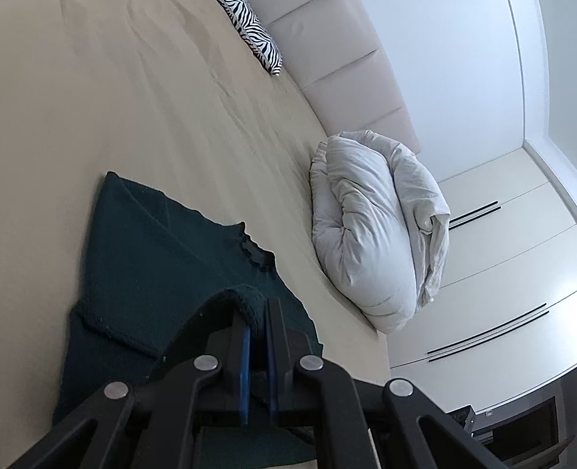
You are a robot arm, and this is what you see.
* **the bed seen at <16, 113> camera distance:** 159 millimeters
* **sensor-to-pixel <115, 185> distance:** 249 millimeters
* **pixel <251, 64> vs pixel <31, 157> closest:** pixel <31, 157>
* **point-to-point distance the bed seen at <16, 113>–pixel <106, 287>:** 186 millimeters
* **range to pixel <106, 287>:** 205 millimeters
